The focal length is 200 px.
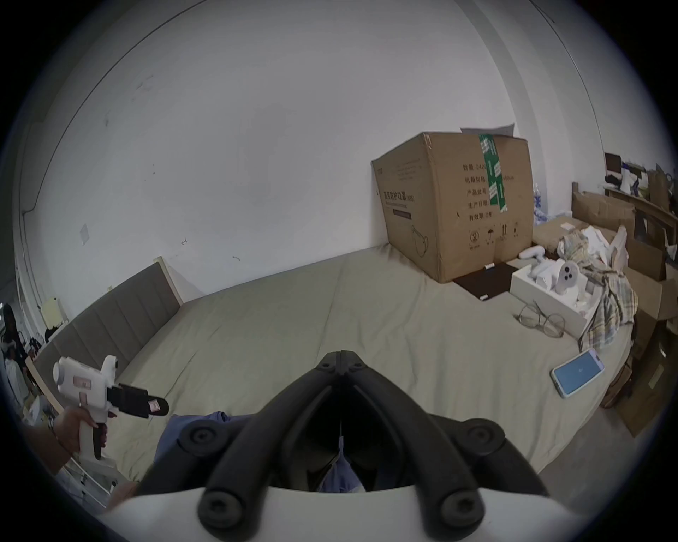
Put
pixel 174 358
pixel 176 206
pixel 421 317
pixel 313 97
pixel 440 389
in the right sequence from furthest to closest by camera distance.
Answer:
1. pixel 176 206
2. pixel 313 97
3. pixel 174 358
4. pixel 421 317
5. pixel 440 389

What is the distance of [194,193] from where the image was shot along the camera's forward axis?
94.5 cm

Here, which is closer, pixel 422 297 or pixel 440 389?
pixel 440 389

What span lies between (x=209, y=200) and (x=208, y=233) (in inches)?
7.97

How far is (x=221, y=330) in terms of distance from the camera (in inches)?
27.17

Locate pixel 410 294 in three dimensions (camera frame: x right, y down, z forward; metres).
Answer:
(0.233, 0.074, 0.620)

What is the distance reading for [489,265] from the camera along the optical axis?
0.617m

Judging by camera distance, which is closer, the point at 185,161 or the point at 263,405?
the point at 263,405

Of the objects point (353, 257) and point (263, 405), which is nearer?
point (263, 405)

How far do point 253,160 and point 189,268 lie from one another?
810mm

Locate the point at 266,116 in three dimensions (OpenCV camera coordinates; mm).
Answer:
(-406, -862, 852)

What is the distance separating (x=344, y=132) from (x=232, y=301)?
1.092m

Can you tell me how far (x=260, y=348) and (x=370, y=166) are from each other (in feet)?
3.410

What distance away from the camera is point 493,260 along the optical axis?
61.3 centimetres

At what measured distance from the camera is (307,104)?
85.4 centimetres

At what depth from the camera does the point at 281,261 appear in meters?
1.163

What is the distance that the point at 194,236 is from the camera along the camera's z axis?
1.037 metres

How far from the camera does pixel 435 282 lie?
2.105 ft

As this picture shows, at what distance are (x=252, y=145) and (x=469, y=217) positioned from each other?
1.103 meters

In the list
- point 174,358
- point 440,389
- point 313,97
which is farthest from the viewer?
point 313,97

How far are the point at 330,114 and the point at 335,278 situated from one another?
2.968 feet

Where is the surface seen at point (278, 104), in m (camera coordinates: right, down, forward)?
(-0.336, -0.930, 0.834)

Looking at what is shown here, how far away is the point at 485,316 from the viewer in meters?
0.422
